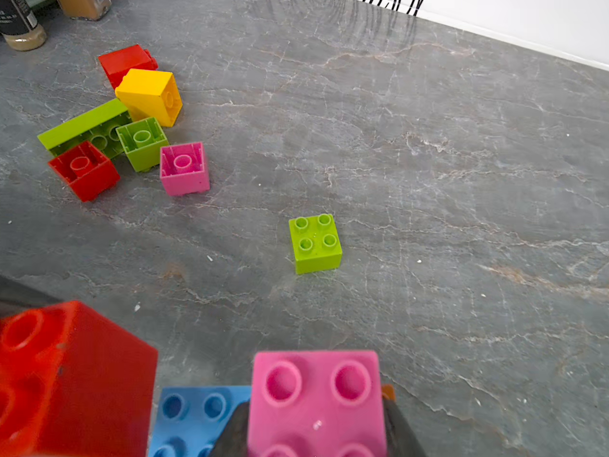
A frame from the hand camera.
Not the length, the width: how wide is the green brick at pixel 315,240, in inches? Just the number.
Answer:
1.2
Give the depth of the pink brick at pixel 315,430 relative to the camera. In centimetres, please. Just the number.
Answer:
7.3
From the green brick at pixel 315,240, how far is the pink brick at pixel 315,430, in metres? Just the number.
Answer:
0.149
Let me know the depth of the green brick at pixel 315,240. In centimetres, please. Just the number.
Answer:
21.7
